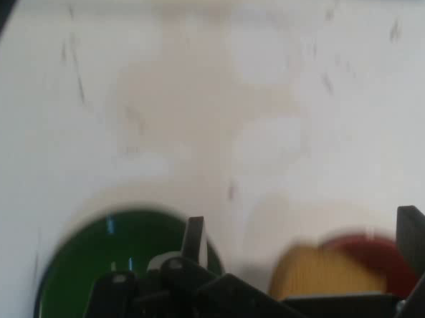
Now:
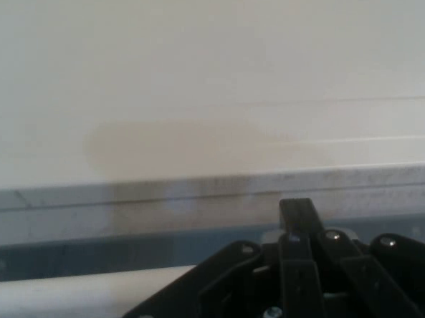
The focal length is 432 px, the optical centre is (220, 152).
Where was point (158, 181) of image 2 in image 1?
out of view
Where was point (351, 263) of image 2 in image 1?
on the gripper
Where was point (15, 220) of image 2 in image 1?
out of view
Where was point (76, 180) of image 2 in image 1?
out of view
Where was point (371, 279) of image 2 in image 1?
on the gripper
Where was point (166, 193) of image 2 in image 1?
out of view
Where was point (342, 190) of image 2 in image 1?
out of view
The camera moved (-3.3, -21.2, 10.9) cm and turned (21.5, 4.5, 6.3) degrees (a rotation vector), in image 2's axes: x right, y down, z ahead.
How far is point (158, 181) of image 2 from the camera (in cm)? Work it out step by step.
Match in image 1: out of view, so can't triangulate
Depth ≈ 21.3 cm
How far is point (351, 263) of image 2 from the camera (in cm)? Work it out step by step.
Match in image 1: it moves with the camera, so can't triangulate
Depth ≈ 11.7 cm
